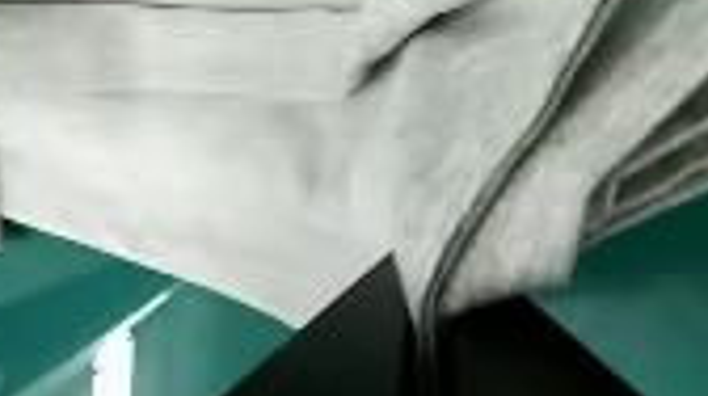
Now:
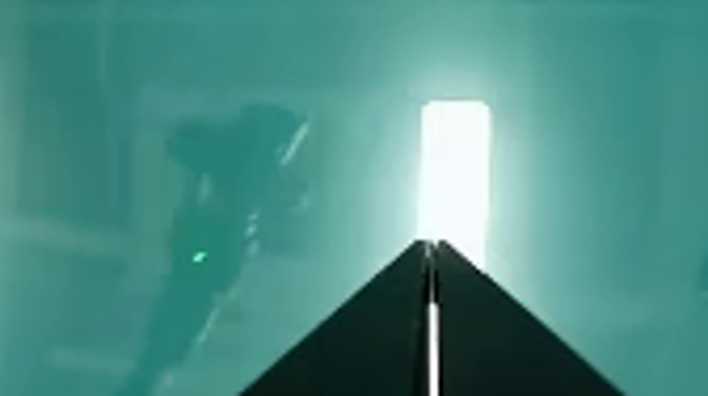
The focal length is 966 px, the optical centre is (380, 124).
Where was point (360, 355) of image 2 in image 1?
on the gripper
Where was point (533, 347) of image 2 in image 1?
on the gripper
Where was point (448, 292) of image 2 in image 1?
on the gripper
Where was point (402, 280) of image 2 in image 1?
on the gripper
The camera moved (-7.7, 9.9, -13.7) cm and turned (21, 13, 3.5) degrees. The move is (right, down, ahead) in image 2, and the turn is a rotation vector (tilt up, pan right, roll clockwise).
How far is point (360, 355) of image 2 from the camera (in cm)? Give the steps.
In image 1: it moves with the camera, so can't triangulate
Depth ≈ 12.0 cm
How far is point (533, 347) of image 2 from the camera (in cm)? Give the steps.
In image 1: it moves with the camera, so can't triangulate
Depth ≈ 12.1 cm
